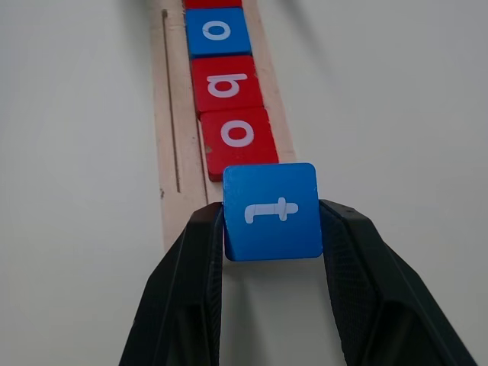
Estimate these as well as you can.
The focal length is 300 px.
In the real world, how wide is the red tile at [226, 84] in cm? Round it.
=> 3
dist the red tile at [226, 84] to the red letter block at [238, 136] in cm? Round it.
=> 3
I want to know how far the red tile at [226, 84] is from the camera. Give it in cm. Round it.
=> 13
